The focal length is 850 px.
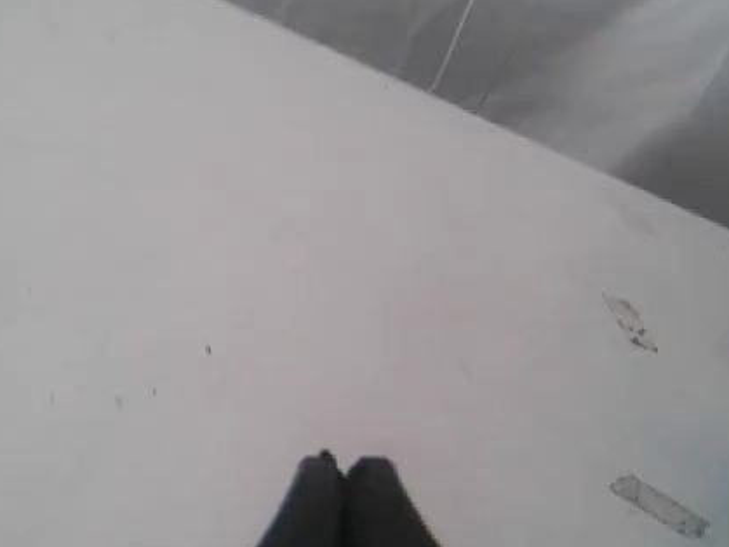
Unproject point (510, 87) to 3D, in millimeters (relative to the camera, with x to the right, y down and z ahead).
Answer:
(133, -169, 792)

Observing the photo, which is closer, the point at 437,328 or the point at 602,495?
the point at 602,495

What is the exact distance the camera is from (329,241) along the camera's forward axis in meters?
0.464

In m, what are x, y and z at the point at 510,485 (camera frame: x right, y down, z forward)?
(0.063, 0.092, 0.373)

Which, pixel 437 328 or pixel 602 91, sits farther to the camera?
pixel 602 91

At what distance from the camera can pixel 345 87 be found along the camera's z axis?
643 mm

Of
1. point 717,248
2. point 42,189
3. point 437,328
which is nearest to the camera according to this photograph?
point 42,189

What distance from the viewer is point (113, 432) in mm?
300

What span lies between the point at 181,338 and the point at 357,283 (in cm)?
11.9

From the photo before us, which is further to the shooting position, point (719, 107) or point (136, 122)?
point (719, 107)

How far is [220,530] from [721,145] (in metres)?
0.659

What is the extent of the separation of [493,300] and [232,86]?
0.225m

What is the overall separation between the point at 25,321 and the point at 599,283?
37.7 centimetres

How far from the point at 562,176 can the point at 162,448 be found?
474 mm

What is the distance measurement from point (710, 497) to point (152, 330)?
0.948 feet

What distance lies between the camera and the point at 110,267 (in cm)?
36.8

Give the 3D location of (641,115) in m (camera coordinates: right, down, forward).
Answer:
(0.249, -0.142, 0.789)

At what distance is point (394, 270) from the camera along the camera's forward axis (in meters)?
0.469

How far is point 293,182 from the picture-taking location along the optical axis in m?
0.498

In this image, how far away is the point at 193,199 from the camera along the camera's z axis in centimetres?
44.0

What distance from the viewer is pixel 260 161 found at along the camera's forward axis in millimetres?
502

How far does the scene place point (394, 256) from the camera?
48.2 cm

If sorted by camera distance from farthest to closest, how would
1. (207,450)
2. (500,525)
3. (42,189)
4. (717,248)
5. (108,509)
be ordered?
(717,248) > (42,189) > (500,525) > (207,450) > (108,509)
